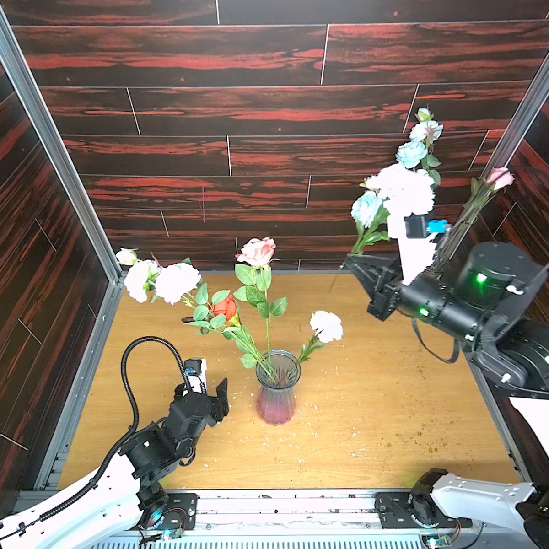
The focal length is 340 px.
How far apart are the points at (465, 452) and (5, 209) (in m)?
1.220
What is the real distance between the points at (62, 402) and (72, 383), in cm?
6.2
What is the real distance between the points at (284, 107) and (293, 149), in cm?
11.1
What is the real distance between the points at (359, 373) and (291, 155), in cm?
64.1
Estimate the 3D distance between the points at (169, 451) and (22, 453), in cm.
43.7
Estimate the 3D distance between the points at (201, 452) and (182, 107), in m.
0.849
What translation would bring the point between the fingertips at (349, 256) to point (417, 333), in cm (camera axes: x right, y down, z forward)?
8.4, 11.4, -4.7
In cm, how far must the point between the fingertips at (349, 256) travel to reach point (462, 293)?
17.7
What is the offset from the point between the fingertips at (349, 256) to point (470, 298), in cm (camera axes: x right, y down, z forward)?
9.7, 6.8, -14.5
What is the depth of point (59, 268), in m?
0.926
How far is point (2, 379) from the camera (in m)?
0.730
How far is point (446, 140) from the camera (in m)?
0.864
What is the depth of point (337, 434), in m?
0.863
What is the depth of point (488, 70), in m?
0.764
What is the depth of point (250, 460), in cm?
82.8
